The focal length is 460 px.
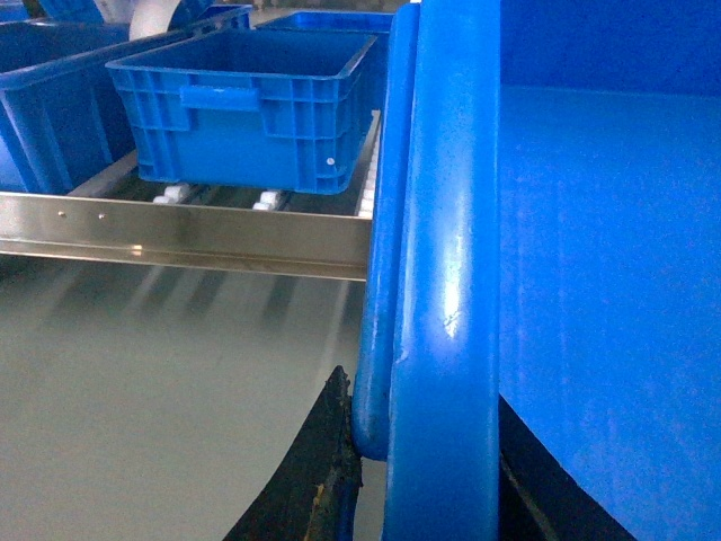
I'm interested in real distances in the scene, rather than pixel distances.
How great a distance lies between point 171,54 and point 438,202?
824 mm

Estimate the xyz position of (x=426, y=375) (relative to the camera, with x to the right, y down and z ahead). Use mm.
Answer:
(8, 14, 69)

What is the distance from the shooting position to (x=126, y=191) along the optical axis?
0.667 metres

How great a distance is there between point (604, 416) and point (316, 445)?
0.184 metres

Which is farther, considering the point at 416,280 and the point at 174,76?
the point at 174,76

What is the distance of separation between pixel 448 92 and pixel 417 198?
0.022m

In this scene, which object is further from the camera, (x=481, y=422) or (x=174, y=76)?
(x=174, y=76)

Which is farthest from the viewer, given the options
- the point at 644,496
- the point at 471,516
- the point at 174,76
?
the point at 174,76

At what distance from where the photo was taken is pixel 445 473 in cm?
6.5

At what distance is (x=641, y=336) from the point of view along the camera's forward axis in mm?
228

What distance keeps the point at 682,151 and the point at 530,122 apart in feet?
0.294

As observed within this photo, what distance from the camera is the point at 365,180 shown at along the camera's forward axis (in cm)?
73.2

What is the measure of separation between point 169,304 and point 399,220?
0.960 metres

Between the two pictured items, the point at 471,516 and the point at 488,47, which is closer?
the point at 471,516

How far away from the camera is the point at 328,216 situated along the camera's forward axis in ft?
1.872

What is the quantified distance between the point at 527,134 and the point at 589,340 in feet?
0.414

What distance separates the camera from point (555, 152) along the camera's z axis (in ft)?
0.867

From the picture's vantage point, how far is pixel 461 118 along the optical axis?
8.2cm

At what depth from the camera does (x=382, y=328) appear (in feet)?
0.255

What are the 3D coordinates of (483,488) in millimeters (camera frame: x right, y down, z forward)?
(16, 29, 64)

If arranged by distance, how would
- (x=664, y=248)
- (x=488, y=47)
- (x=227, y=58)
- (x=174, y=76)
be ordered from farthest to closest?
(x=227, y=58)
(x=174, y=76)
(x=664, y=248)
(x=488, y=47)

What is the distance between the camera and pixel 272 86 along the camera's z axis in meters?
0.568

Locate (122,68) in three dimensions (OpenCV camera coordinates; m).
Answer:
(-0.314, -0.269, 0.573)
